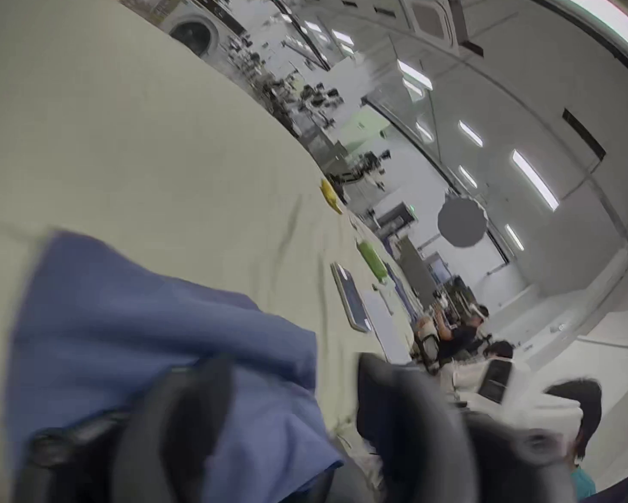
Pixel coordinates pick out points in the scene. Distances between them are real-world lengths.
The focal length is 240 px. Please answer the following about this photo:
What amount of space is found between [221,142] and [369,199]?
16.775ft

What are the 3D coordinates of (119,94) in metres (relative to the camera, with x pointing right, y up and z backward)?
(-0.247, 0.206, -0.202)

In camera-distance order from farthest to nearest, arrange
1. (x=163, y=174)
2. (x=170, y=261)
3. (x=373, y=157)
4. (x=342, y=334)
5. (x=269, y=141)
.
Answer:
(x=373, y=157) > (x=269, y=141) > (x=342, y=334) > (x=163, y=174) > (x=170, y=261)

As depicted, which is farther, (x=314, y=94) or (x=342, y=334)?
(x=314, y=94)

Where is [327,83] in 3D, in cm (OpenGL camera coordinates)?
(48.9, 503.3, -620.2)

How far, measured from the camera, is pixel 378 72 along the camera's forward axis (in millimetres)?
6172

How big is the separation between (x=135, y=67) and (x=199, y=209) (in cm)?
31.9

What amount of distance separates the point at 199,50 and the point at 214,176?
201.8 cm

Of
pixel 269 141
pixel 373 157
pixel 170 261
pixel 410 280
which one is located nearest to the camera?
pixel 170 261

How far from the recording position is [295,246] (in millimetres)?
417

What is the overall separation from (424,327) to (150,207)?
271.0 centimetres

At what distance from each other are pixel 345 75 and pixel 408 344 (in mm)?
7772

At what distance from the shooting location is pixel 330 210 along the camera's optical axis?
843 millimetres

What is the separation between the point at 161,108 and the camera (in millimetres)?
275

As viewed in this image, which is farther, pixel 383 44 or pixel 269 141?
pixel 383 44

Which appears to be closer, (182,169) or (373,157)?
(182,169)

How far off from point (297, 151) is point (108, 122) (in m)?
0.886

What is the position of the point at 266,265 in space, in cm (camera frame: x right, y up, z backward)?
(-6.1, -1.8, -30.9)

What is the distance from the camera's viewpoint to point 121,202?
15.7 cm

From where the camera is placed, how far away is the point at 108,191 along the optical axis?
148mm

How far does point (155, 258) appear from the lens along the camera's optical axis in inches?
6.53

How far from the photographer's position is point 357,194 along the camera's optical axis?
5376 mm

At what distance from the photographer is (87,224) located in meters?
0.120
